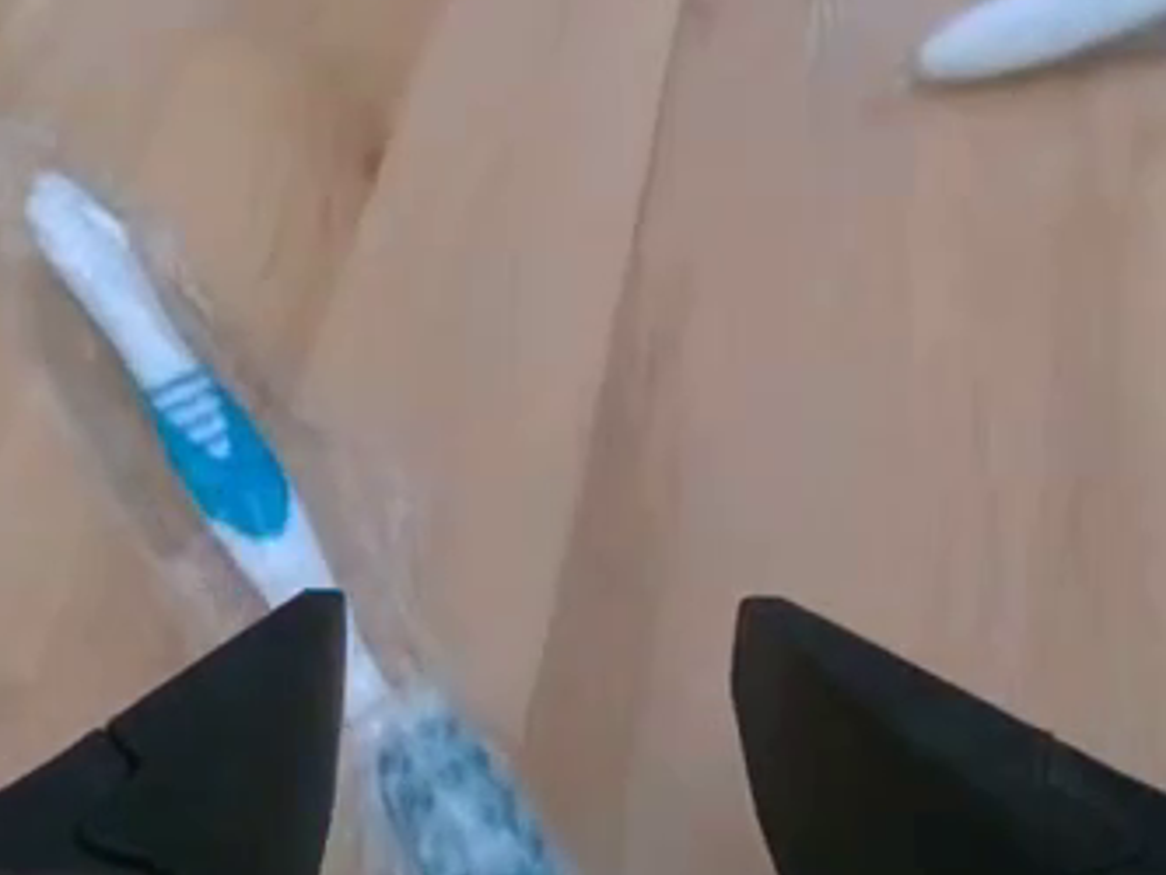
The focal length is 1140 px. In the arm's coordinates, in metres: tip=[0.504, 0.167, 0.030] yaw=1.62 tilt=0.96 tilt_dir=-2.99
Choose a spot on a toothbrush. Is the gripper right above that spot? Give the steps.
Toothbrush: pixel (470, 841)
Going straight down, the gripper lands at: (588, 758)
Gap right in the image ≈ -0.015 m
Gap up in the image ≈ -0.010 m
Image right, in the arm's axes = (cos(yaw), sin(yaw)) = (cos(1.62), sin(1.62)) = (-0.049, 0.999)
Image up, in the arm's axes = (-sin(yaw), cos(yaw)) = (-0.999, -0.049)
Move = gap right × image right + gap up × image up = -0.015 × (-0.049, 0.999) + (-0.010) × (-0.999, -0.049) = (0.011, -0.014) m
Target = tip + move = (0.504, 0.167) + (0.011, -0.014) = (0.515, 0.153) m
Distance to move = √(0.011² + (-0.014)²) = 0.018 m
Lined up (within 0.02 m)? 0.018 < 0.02, so yes
